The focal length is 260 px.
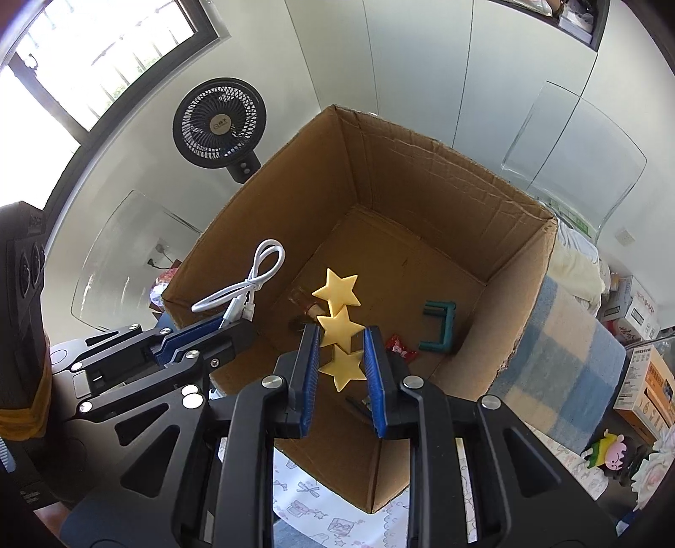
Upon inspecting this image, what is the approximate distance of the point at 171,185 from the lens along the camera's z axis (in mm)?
951

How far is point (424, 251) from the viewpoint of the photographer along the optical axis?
39.8 cm

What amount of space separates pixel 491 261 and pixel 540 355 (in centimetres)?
19.1

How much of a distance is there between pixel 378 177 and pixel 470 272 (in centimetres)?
20.2

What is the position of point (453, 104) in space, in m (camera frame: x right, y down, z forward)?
(0.485, -0.684, 0.864)

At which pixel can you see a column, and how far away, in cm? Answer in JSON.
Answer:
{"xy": [338, 324], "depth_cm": 12.1}

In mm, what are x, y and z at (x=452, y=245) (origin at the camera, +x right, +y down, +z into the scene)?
(169, -33, 360)

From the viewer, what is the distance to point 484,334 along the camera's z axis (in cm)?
22.9

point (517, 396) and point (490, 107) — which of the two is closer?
point (517, 396)

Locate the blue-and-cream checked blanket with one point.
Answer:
(561,349)

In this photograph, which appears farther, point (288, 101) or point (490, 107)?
point (288, 101)

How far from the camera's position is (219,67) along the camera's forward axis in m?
0.774

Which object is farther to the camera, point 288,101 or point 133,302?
point 288,101

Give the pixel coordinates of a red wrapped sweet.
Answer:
(401, 347)

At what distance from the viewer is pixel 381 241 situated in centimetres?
41.7

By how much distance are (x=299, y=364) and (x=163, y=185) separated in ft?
3.874

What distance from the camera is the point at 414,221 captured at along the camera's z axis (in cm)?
39.0

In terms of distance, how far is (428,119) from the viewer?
3.383 feet

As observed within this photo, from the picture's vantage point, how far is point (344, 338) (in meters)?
0.120

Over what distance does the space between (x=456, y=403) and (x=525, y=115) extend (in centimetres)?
107.9
